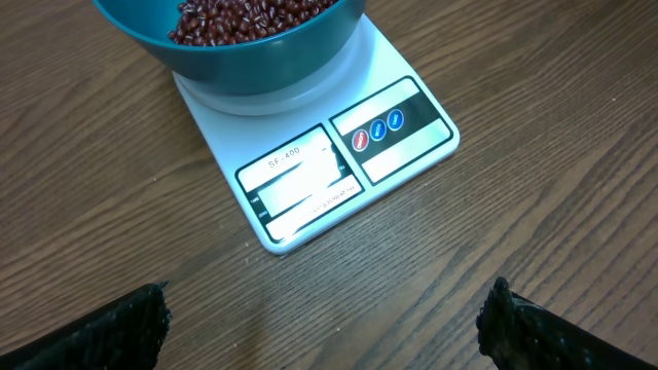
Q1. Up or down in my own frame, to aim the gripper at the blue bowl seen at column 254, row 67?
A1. up

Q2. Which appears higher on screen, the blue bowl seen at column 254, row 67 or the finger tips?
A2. the blue bowl seen at column 254, row 67

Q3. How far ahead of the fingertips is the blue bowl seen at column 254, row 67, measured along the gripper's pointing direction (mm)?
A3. 110 millimetres

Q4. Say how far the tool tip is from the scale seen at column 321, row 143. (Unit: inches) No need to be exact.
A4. 6 inches

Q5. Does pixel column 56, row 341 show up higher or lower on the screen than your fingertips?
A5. lower

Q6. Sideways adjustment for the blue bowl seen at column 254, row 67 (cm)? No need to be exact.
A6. left by 4 centimetres

